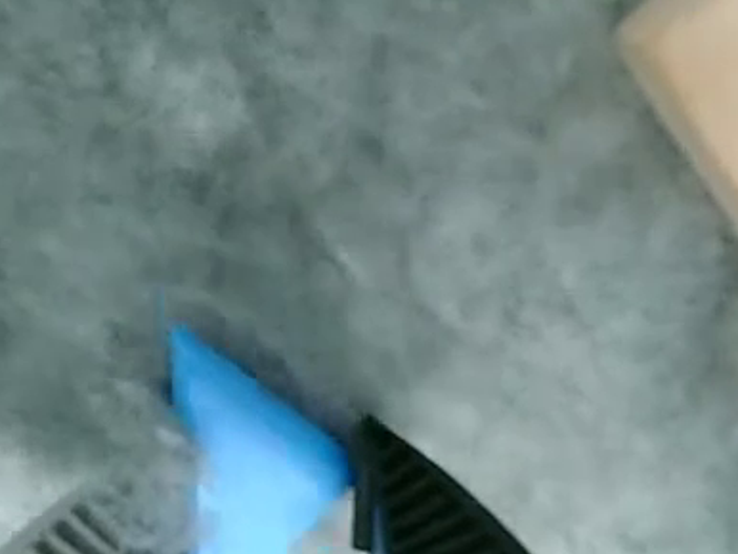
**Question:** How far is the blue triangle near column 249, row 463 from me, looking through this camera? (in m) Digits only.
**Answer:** 0.100

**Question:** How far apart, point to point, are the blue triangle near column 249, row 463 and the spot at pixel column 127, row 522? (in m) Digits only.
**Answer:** 0.016

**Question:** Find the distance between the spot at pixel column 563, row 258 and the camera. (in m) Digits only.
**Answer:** 0.110

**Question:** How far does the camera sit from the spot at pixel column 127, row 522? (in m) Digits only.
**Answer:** 0.099

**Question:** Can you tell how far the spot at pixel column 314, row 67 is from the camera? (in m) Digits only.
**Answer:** 0.093

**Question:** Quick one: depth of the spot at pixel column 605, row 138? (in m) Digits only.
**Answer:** 0.104

